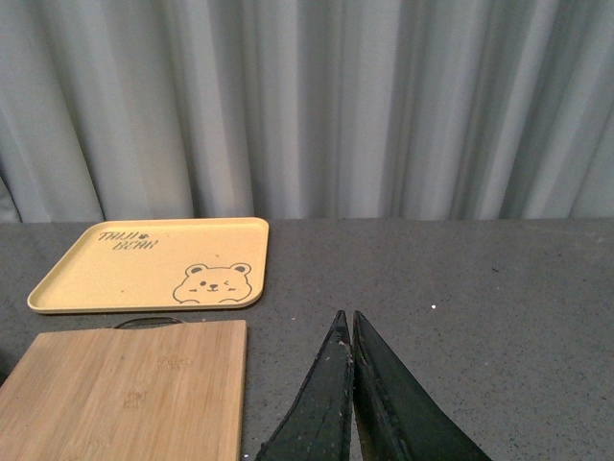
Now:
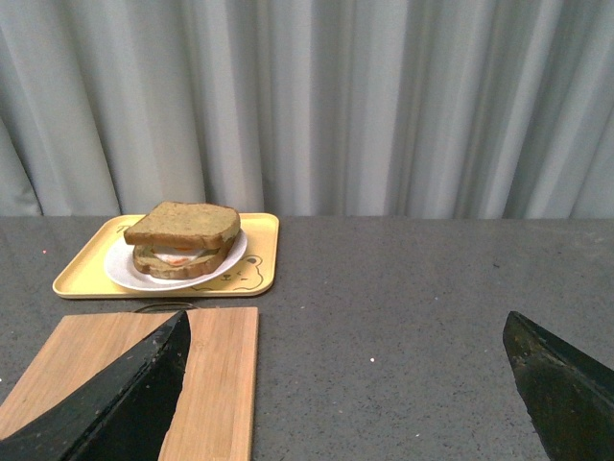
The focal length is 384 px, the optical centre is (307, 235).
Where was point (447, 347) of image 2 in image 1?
[446, 360]
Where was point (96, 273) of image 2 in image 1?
[75, 285]
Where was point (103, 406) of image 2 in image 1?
on the gripper
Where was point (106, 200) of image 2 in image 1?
[87, 205]
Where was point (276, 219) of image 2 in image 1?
[266, 223]
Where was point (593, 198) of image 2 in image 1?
[592, 196]
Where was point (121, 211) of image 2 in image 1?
[104, 216]
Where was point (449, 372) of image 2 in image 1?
[448, 388]
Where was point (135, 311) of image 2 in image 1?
[115, 327]
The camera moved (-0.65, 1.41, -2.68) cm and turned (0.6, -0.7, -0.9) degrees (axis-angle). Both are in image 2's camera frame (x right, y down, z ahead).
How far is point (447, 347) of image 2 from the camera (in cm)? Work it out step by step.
Match in image 1: (446, 360)
Lens distortion: small
Corrected for the turn = (446, 360) rotated by (-0.6, 0.7, 0.9) degrees = (450, 367)
Disparity in y = 367 - 347 = 20 px
Pixels from centre = 367 - 235 = 132 px
Depth = (focal length * move down - pixels from centre * move ahead) / disparity = (384 * 1.41 - 132 * (-2.68)) / 20 = (541.44 - (-353.76)) / 20 = 895.2 / 20 = 44.8 cm
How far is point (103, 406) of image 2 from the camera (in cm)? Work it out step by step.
Match in image 1: it moves with the camera, so can't triangulate
Depth: about 6.6 cm
